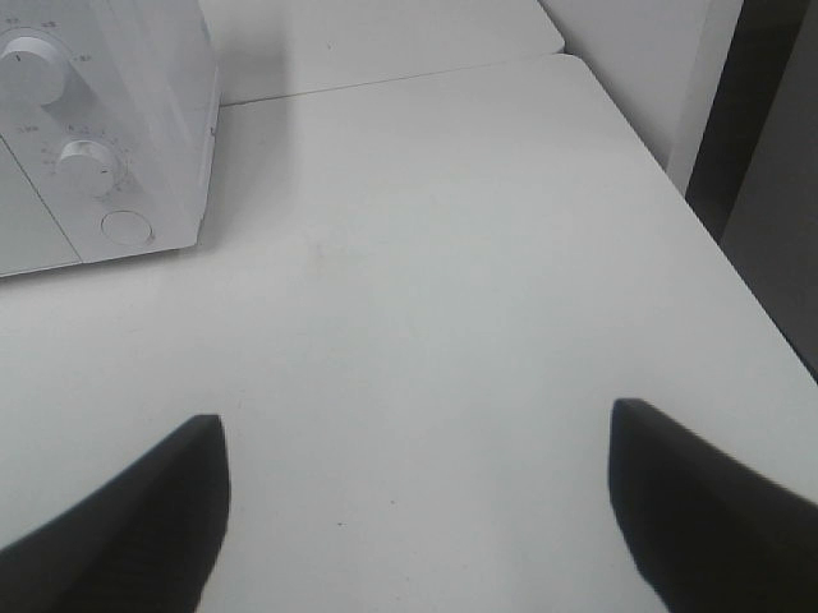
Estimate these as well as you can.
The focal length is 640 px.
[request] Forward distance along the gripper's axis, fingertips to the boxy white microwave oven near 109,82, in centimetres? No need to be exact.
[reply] The boxy white microwave oven near 109,82: 34 centimetres.
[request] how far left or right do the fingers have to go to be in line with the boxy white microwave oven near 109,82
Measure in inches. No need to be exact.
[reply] About 7 inches left.
